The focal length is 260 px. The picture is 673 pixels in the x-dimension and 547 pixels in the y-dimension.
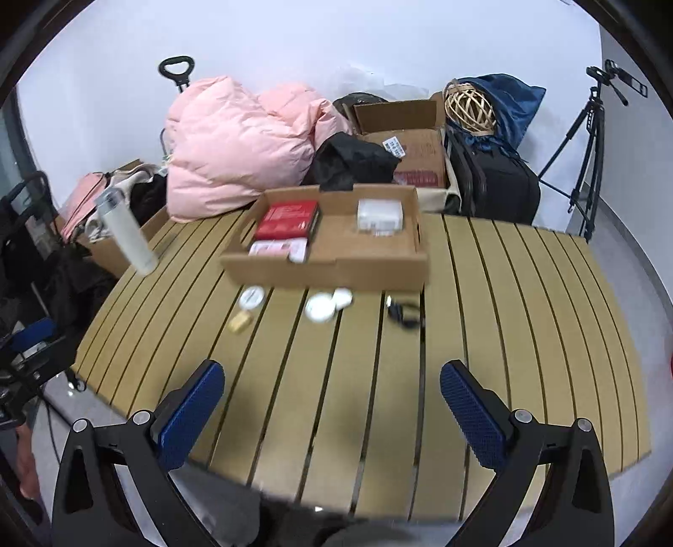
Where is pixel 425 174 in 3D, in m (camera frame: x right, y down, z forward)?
(0.225, -0.252, 0.597)

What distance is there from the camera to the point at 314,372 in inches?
11.61

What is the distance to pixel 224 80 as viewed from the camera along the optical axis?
53.2 centimetres

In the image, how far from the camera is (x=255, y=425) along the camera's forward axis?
0.250 meters

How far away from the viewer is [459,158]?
1.740 ft

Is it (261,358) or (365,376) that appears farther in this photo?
(261,358)

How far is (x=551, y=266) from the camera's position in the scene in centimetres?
36.4

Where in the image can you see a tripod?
[587, 155]

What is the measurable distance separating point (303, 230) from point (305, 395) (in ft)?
0.872

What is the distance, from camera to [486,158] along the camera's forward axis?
0.607 metres

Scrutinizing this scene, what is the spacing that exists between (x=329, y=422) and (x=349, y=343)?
0.342 feet

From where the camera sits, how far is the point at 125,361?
12.58 inches

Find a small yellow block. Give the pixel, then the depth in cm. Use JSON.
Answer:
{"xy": [239, 322], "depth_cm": 34.6}

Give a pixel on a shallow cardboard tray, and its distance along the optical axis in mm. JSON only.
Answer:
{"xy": [329, 263], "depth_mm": 341}

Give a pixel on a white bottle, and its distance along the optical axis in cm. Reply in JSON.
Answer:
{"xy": [126, 233], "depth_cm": 39.8}

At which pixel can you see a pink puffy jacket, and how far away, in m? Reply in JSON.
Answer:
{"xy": [240, 143], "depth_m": 0.468}

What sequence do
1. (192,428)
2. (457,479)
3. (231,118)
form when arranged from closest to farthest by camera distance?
(192,428), (457,479), (231,118)

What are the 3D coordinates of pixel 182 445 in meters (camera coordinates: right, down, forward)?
(-0.052, 0.057, 0.061)

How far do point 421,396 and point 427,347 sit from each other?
64 millimetres

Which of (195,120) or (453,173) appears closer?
(195,120)

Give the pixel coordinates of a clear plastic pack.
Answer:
[378,214]

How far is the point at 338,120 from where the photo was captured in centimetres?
54.3

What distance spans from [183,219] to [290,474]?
639 millimetres
